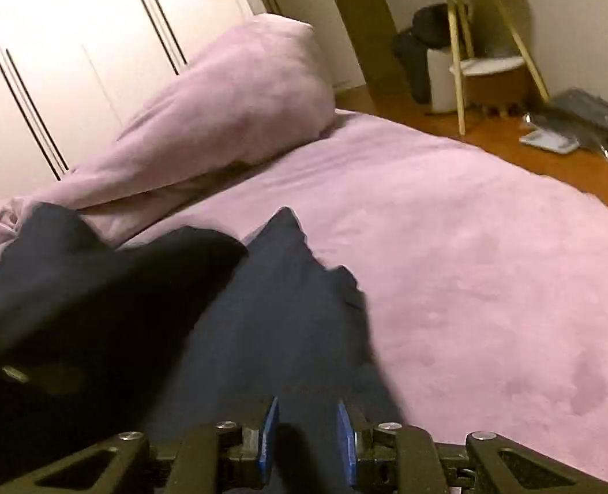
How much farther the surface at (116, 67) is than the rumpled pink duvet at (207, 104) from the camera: 126 cm.
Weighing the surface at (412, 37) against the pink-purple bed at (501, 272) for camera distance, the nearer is the pink-purple bed at (501, 272).
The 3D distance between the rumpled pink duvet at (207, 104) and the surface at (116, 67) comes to 166 cm.
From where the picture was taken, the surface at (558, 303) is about 23 cm away.
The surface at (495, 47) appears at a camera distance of 193 cm.
